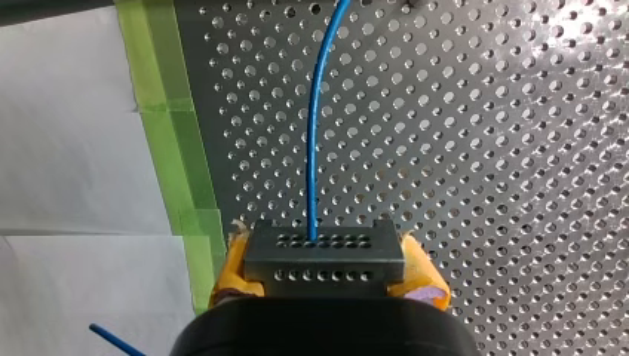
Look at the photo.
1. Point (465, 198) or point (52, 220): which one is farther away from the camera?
point (52, 220)
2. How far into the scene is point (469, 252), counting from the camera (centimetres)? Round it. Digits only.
40
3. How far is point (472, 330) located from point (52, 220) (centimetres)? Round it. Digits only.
43
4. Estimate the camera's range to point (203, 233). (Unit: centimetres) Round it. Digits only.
43
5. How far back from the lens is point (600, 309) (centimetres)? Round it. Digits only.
41
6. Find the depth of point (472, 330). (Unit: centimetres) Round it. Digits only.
43
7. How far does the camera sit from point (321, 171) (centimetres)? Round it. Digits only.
39
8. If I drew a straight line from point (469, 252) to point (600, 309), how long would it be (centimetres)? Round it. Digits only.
13
